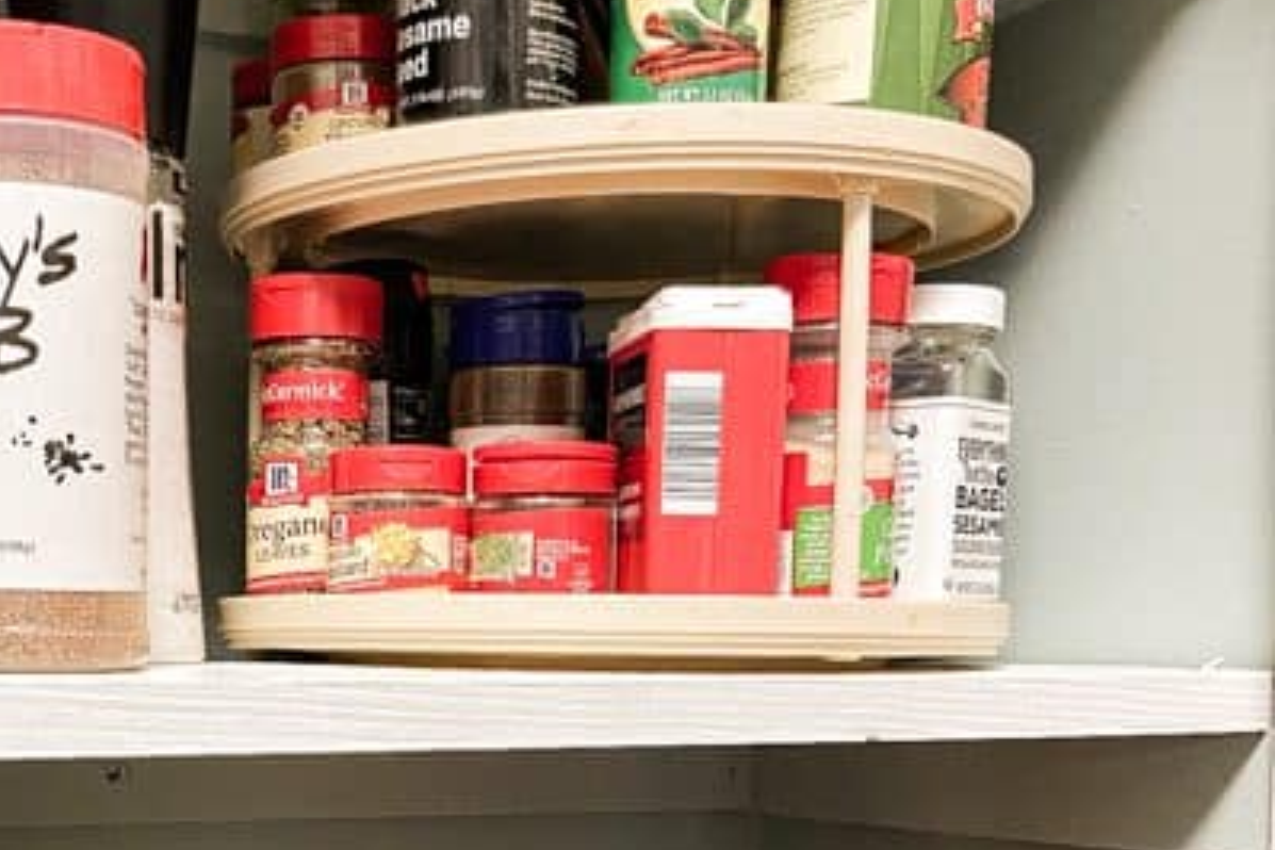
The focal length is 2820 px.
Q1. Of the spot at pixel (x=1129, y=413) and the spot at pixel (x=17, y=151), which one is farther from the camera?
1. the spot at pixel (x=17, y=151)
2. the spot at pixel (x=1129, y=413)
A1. 2

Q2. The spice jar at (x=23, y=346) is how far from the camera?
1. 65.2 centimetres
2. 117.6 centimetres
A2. 1

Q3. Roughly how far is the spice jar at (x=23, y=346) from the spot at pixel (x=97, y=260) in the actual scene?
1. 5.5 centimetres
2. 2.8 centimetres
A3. 2

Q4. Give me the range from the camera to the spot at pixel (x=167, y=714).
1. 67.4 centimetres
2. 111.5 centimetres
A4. 1

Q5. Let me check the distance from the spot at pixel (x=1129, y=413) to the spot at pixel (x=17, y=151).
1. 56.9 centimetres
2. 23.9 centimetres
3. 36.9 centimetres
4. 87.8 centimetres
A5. 3

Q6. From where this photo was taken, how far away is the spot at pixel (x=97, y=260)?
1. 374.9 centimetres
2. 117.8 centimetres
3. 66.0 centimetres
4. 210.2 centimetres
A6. 3

